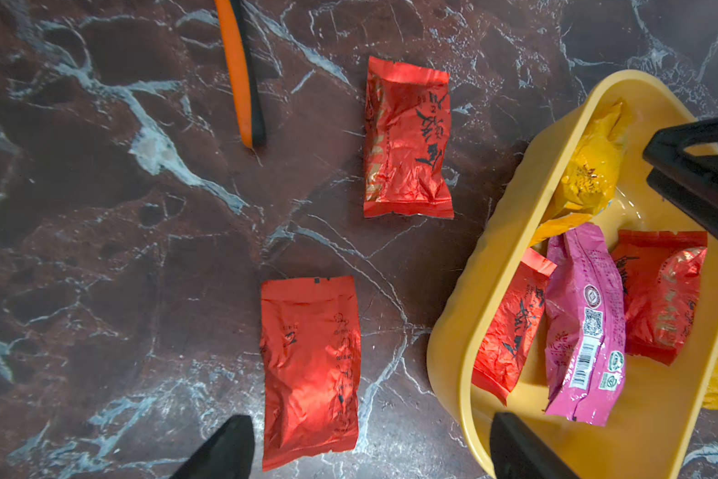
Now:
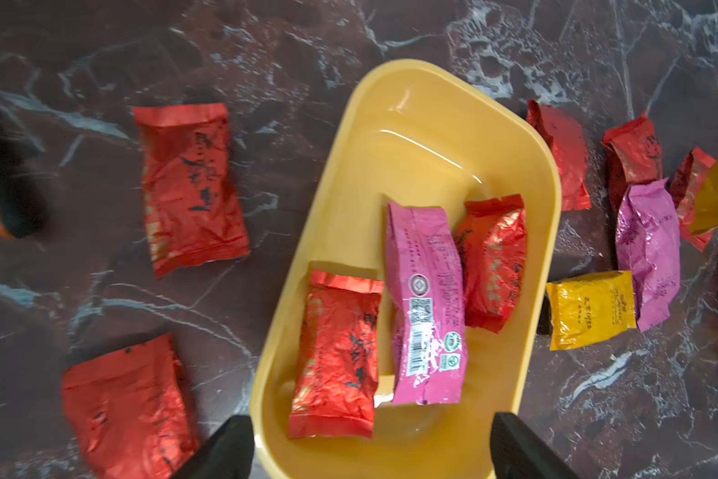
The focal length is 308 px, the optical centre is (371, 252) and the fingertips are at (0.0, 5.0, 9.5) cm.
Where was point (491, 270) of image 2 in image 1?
[666, 300]
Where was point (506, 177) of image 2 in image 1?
[668, 215]
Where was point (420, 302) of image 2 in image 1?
[593, 313]
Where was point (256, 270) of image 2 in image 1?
[428, 239]
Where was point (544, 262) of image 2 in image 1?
out of view
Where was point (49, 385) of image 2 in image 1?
[236, 293]
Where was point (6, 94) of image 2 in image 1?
[264, 17]
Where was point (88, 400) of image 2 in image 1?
[281, 316]
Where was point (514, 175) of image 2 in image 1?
[678, 215]
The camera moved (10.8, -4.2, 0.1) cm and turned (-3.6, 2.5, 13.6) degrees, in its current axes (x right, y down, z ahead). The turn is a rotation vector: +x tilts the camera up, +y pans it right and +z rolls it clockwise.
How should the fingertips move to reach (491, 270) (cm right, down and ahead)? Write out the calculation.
Match in image 1: (666, 300)
Lens distortion: small
Corrected for the turn = (666, 300) rotated by (3.6, -2.5, -13.6) degrees = (642, 213)
Shift in x = 642 - 491 = 151 px
Pixels from centre = 642 - 371 = 271 px
Depth = (focal length · move right - pixels from centre · move ahead) / shift = (308 · 10.8 - 271 · 0.1) / 151 = (3326.4 - 27.1) / 151 = 3299.3 / 151 = 21.8 cm
Right of the camera = (x - centre x) · depth / focal length = (491 - 371) · 21.8 / 308 = 8.5 cm
Down from the camera = (y - centre y) · depth / focal length = (270 - 252) · 21.8 / 308 = 1.3 cm
From the fingertips = (right, down, depth) - fingertips = (8.5, 1.3, 21.8) - (0.0, 5.0, 9.5) = (8.5, -3.7, 12.3) cm
Between the fingers? no
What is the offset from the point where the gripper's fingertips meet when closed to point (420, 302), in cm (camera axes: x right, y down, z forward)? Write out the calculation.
Match in image 1: (593, 313)
Lens distortion: small
Corrected for the turn = (593, 313) rotated by (3.6, -2.5, -13.6) degrees = (578, 242)
Shift in x = 578 - 420 = 158 px
Pixels from centre = 578 - 371 = 207 px
Depth = (focal length · move right - pixels from centre · move ahead) / shift = (308 · 10.8 - 207 · 0.1) / 158 = (3326.4 - 20.7) / 158 = 3305.7 / 158 = 20.9 cm
Right of the camera ≈ 3.3 cm
Down from the camera ≈ 3.2 cm
From the fingertips = (right, down, depth) - fingertips = (3.3, 3.2, 20.9) - (0.0, 5.0, 9.5) = (3.3, -1.8, 11.4) cm
Between the fingers? no
